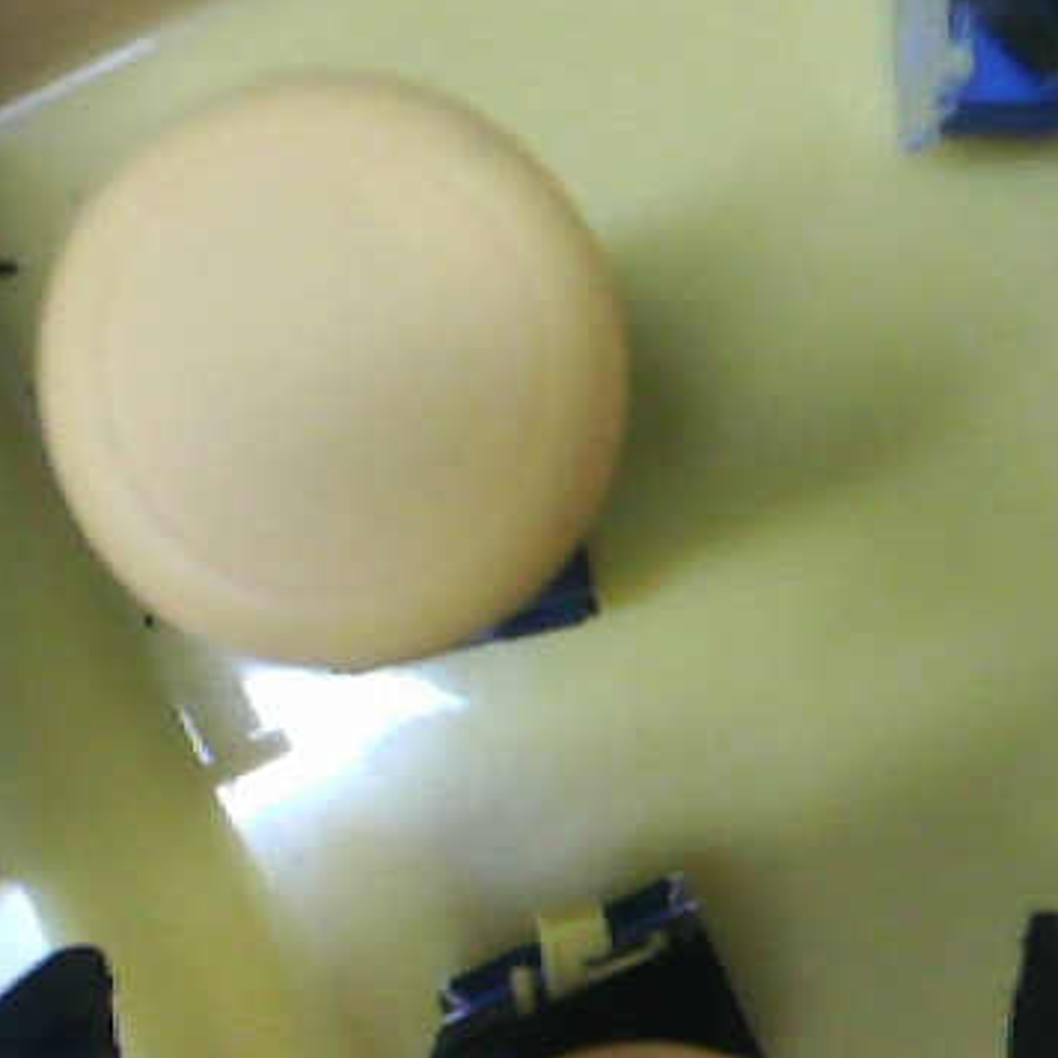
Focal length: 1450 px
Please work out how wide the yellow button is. 39 mm or so.
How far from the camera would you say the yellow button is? Depth: 95 mm.
